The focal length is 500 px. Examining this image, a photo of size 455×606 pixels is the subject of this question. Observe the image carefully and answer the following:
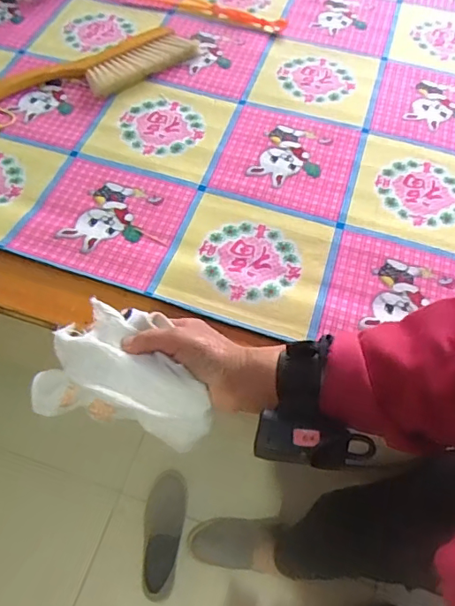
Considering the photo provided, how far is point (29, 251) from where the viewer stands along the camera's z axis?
2.219 feet

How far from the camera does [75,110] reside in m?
0.827

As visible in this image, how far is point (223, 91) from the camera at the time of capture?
0.878 metres

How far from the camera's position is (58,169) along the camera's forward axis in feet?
2.497

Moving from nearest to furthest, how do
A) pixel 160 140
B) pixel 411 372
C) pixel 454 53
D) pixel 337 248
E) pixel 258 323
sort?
1. pixel 411 372
2. pixel 258 323
3. pixel 337 248
4. pixel 160 140
5. pixel 454 53

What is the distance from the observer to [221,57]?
36.05 inches

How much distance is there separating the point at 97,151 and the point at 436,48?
68.3cm

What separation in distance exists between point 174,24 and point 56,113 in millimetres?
318

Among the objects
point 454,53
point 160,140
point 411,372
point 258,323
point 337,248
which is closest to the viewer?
point 411,372

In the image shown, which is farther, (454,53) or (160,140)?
(454,53)

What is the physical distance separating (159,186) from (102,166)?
0.100 metres

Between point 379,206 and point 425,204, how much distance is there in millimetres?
73

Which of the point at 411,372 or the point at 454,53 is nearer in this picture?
the point at 411,372

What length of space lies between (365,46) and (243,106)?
29.5 centimetres

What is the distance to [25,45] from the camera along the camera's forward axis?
89.7 cm

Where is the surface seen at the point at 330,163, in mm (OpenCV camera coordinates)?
(170, -229, 806)

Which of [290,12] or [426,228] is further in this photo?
[290,12]

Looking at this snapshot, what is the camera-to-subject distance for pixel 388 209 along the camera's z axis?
2.513 ft

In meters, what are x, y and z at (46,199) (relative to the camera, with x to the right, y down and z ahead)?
(-0.270, -0.155, 0.733)

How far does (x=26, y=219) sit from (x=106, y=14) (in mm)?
504

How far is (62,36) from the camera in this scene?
91.6cm

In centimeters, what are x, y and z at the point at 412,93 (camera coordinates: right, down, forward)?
(33.7, -38.3, 88.9)

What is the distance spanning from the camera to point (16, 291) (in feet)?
2.141
